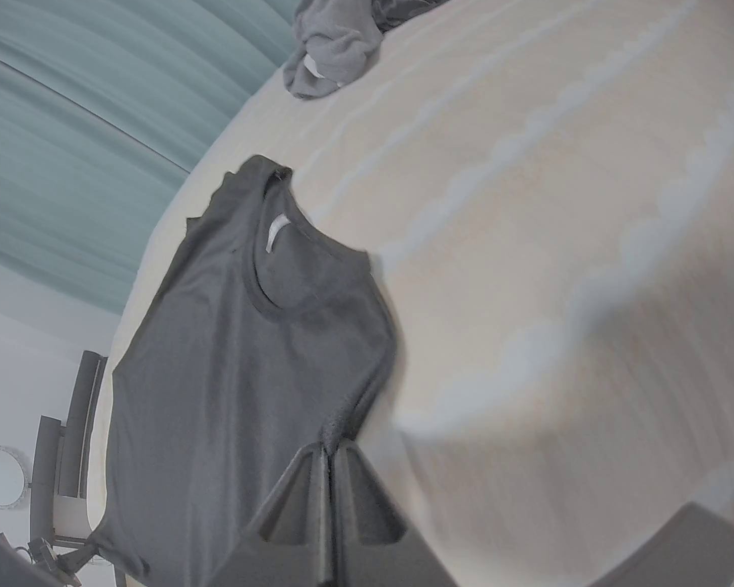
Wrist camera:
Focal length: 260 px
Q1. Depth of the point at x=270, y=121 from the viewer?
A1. 16.2 inches, roughly.

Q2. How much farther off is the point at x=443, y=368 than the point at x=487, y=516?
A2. That's about 1.2 inches.

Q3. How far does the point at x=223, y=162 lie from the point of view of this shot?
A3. Looks like 20.4 inches.

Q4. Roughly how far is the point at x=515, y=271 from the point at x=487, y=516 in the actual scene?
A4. Around 3.4 inches.

